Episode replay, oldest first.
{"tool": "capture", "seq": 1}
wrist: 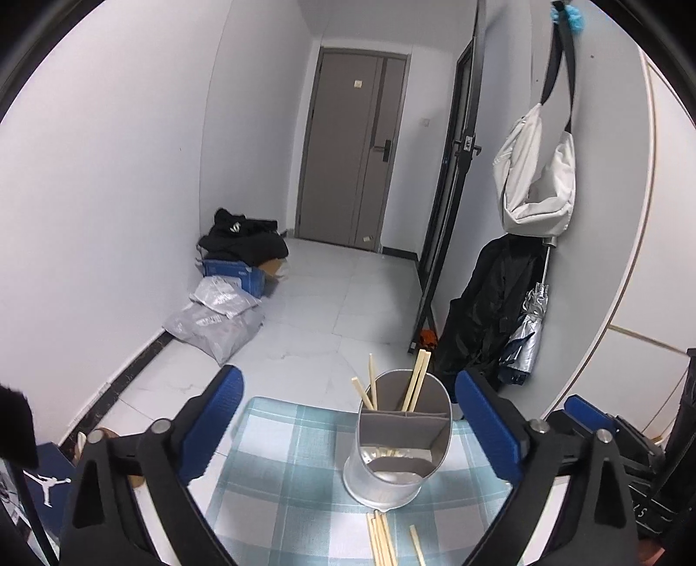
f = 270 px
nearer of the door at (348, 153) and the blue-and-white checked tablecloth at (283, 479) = the blue-and-white checked tablecloth
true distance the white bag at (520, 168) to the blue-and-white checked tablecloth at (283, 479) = 27.2 inches
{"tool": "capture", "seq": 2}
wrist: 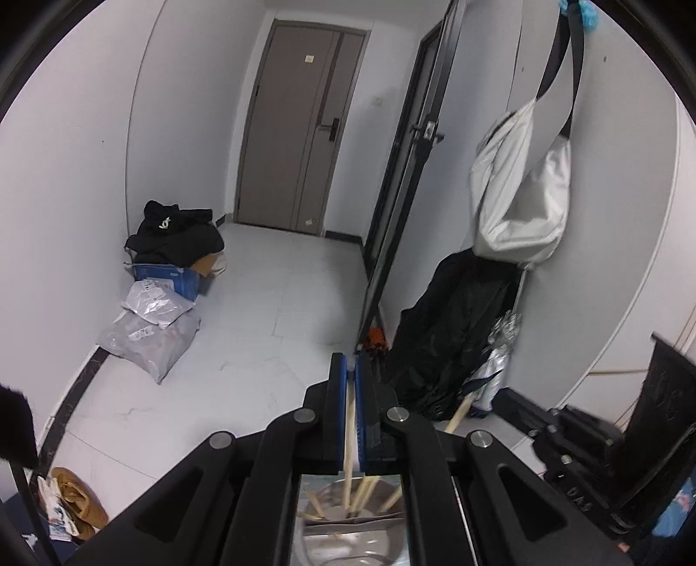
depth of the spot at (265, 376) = 39.9 inches
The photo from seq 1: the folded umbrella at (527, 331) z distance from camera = 18.5 inches
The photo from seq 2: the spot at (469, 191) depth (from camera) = 15.0 inches
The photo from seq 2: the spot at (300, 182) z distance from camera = 86.6 inches
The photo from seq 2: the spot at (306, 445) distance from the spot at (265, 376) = 40.7 inches
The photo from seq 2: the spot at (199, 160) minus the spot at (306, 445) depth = 54.1 inches
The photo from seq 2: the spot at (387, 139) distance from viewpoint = 78.9 inches
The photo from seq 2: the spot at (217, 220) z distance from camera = 82.7 inches
